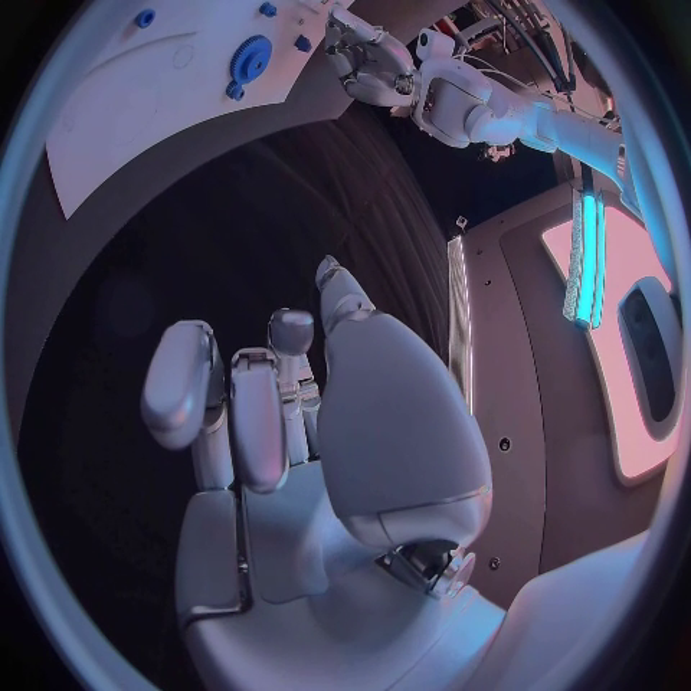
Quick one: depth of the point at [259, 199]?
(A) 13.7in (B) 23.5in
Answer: B
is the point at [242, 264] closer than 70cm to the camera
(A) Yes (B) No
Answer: A
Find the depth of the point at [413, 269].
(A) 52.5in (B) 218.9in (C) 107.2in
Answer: A
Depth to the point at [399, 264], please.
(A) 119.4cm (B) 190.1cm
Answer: A
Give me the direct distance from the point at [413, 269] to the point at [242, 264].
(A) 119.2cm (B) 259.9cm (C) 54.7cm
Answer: A
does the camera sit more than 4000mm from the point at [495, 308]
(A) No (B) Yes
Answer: A
